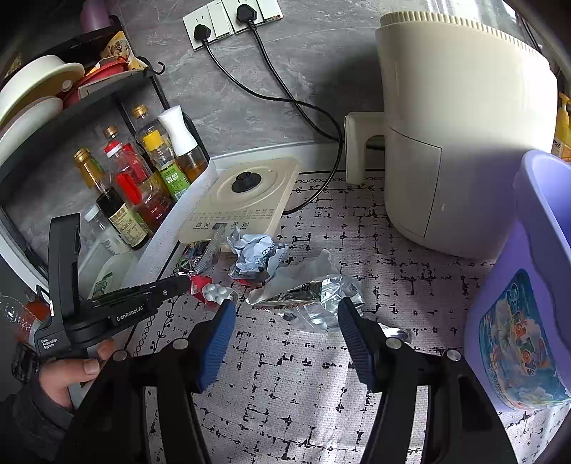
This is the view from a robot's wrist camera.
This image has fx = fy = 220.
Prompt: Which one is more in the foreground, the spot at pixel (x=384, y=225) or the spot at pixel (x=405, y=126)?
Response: The spot at pixel (x=405, y=126)

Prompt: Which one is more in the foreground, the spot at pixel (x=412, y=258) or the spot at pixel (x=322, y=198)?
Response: The spot at pixel (x=412, y=258)

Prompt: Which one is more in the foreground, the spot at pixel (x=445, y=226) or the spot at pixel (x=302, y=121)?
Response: The spot at pixel (x=445, y=226)

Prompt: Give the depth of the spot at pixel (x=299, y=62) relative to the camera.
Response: 26.6 centimeters

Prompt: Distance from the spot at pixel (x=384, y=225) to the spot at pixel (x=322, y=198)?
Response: 11.4 centimeters

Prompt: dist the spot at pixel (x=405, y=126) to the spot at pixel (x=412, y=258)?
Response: 14.9 centimeters

